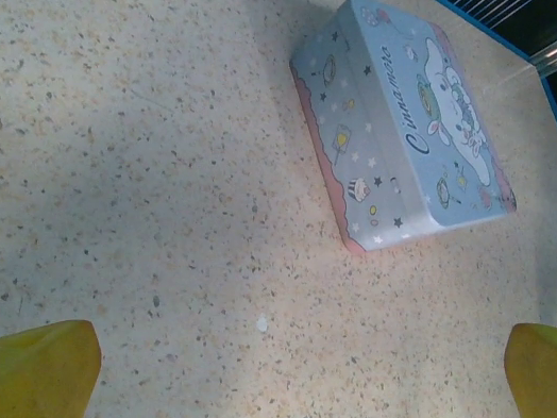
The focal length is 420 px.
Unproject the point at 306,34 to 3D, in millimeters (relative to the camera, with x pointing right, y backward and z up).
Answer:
(25, -361, 155)

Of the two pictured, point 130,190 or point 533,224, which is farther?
point 533,224

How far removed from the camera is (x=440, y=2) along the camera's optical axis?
0.607 m

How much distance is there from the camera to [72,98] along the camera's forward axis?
0.731 ft

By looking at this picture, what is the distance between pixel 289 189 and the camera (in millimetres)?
290

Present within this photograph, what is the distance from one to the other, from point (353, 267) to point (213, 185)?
0.119 m

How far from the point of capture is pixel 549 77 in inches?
30.88

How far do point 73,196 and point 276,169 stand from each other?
0.131 metres

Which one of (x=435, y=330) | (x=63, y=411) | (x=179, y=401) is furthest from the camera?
(x=435, y=330)

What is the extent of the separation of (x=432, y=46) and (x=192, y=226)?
9.48 inches

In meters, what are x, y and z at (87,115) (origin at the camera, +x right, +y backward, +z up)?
(-0.103, -0.224, 0.051)

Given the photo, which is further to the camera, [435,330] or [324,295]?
[435,330]

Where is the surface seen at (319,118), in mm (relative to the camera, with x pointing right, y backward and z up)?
(31, -311, 69)

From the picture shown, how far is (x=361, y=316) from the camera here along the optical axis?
0.951 feet

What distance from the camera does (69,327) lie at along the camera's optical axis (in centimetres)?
8.9

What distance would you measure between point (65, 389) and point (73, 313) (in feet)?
0.379

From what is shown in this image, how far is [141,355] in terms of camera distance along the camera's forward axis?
0.202 metres

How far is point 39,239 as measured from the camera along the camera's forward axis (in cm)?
19.3

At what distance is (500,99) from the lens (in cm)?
57.8

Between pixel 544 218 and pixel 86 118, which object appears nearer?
pixel 86 118

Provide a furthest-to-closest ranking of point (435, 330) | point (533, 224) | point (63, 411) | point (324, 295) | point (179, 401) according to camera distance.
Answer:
point (533, 224), point (435, 330), point (324, 295), point (179, 401), point (63, 411)

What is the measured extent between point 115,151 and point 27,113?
44 mm

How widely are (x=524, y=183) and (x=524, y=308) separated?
7.33 inches
